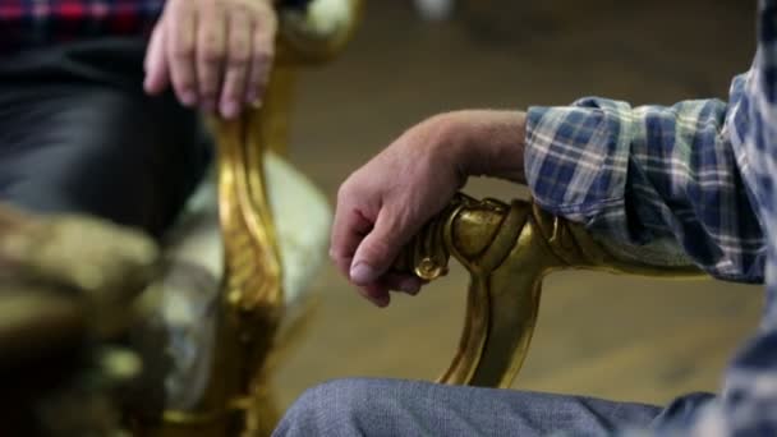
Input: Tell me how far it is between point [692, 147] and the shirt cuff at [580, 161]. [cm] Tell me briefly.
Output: roughly 10 cm
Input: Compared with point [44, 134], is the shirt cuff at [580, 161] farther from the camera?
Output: No
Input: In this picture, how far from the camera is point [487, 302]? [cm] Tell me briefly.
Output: Close to 180 cm.
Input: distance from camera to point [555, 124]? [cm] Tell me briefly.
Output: 174 cm.
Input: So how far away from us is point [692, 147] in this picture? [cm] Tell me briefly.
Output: Roughly 172 cm.
